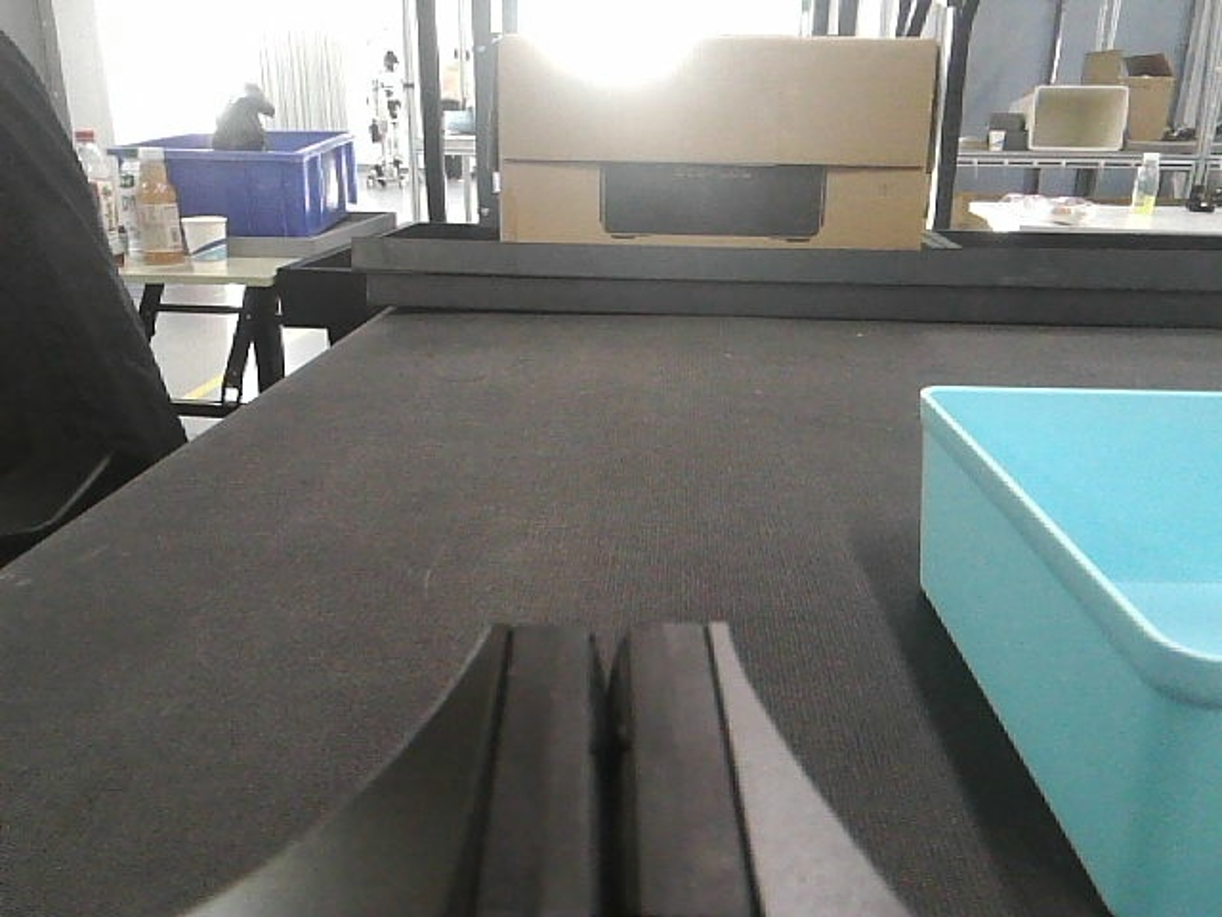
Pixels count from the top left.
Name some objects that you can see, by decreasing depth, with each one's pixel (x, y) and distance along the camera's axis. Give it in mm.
- blue plastic crate: [304, 184]; 1536 mm
- plastic bottle: [128, 174]; 1435 mm
- plastic bottle: [157, 207]; 1434 mm
- paper cup: [205, 237]; 1403 mm
- large cardboard box: [749, 140]; 975 mm
- black office chair: [84, 402]; 961 mm
- light blue plastic bin: [1114, 812]; 273 mm

